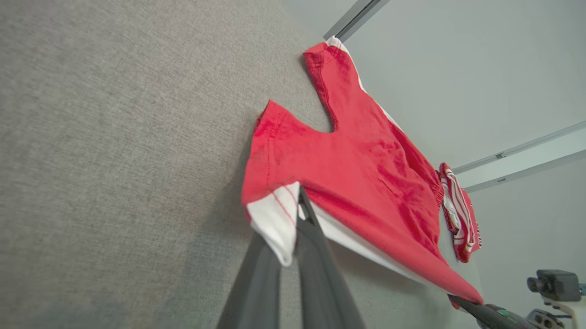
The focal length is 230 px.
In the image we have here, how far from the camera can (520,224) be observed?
0.929 meters

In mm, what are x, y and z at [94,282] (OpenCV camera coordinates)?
(-92, 59, 102)

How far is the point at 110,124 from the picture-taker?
126 mm

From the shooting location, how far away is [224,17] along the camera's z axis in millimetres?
225

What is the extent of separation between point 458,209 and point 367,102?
0.297 meters

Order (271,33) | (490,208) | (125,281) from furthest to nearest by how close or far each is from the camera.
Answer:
(490,208) > (271,33) > (125,281)

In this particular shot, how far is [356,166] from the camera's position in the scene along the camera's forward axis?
10.58 inches

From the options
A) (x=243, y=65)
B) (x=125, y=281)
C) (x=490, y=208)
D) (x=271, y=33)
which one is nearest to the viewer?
(x=125, y=281)

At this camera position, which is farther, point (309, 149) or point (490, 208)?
point (490, 208)

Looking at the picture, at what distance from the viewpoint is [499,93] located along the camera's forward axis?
0.796 meters

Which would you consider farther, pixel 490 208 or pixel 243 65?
pixel 490 208

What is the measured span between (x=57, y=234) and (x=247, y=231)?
98mm

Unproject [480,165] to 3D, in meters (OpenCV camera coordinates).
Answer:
(0.991, 0.042, 1.152)

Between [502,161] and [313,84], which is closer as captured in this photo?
[313,84]

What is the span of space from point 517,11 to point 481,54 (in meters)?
0.136

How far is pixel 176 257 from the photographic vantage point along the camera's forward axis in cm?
12.7

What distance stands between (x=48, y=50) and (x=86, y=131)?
0.052 meters

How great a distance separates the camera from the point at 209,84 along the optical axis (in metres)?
0.178

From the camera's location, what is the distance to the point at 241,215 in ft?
0.519

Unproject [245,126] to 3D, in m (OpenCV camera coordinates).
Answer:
(-0.037, -0.025, 0.185)

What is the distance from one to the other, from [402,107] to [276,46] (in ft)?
2.538

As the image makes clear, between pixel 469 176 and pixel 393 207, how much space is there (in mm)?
1200

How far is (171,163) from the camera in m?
0.140
